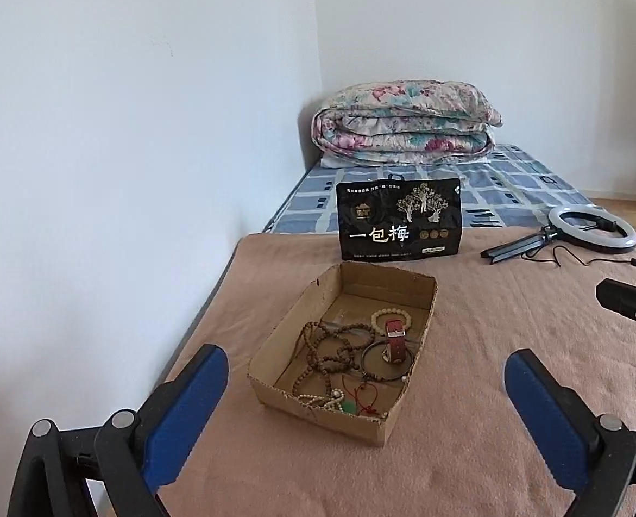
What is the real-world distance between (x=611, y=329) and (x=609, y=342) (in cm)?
3.5

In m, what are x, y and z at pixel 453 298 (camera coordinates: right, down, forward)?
(0.218, 0.066, 0.511)

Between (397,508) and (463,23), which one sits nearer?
(397,508)

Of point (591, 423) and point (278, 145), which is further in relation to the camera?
point (278, 145)

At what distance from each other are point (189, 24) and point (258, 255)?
49.1 centimetres

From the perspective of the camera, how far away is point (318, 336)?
1.577 ft

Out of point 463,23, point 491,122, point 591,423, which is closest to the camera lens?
point 591,423

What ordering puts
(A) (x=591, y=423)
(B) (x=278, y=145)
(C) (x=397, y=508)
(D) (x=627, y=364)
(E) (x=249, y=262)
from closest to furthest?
(A) (x=591, y=423) < (C) (x=397, y=508) < (D) (x=627, y=364) < (E) (x=249, y=262) < (B) (x=278, y=145)

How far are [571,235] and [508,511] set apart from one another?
0.611m

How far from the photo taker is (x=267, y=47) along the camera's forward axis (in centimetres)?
85.1

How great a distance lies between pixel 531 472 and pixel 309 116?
4.642 ft

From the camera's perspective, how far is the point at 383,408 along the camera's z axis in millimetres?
353

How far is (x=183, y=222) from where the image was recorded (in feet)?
1.780

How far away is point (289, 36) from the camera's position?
1031 millimetres

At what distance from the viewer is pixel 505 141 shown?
5.001ft

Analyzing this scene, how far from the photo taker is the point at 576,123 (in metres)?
1.358

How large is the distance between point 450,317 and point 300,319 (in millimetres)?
224

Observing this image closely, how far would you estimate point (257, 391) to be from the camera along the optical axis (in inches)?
14.12

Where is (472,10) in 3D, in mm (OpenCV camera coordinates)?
(724, -1259, 1208)

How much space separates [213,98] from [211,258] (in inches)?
12.71

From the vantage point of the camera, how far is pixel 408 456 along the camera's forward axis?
11.81 inches

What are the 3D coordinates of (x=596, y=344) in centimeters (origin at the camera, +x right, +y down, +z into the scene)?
(40.1, 13.0, 35.2)

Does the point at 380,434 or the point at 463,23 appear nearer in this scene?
the point at 380,434
